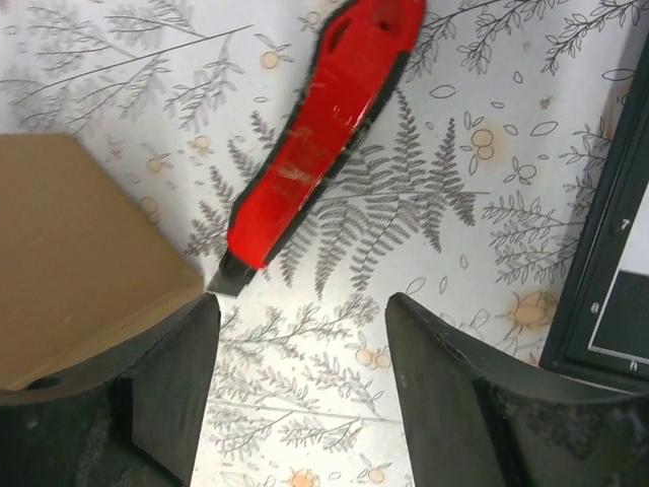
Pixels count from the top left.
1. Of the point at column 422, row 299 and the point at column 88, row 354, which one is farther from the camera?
the point at column 422, row 299
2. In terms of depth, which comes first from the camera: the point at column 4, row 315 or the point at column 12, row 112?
the point at column 4, row 315
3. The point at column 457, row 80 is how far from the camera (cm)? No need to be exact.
approximately 19 cm
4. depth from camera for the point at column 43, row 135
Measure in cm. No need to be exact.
approximately 23 cm
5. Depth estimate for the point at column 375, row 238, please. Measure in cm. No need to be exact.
approximately 22 cm
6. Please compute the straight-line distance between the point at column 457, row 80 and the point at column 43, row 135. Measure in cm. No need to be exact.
approximately 22 cm
